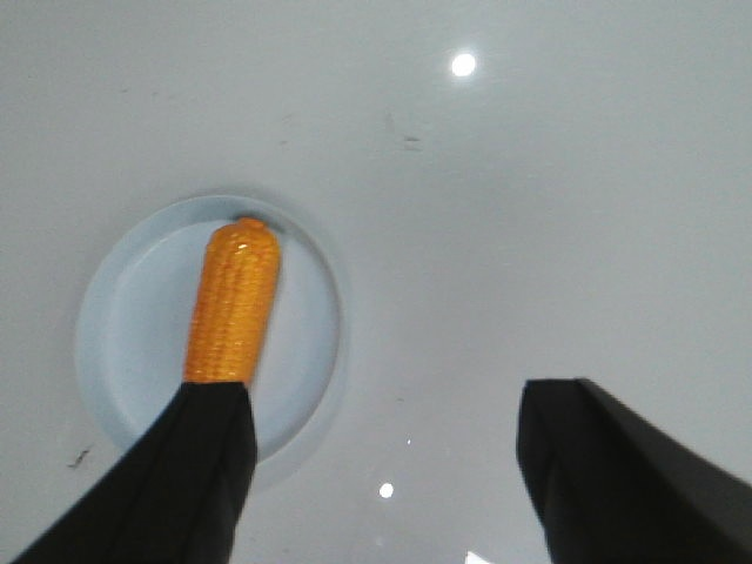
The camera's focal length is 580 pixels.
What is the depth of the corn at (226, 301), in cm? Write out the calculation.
Real size ≈ 4.6 cm
Opposite edges: (197, 295), (271, 311)
Size in pixels = √((271 - 197)² + (311 - 295)²) = 76 px
Depth = focal length · real size / size in pixels = 580 · 4.6 / 76 = 35.1 cm
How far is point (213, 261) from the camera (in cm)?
35.5
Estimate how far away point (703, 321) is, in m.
0.35
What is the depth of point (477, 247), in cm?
37.9
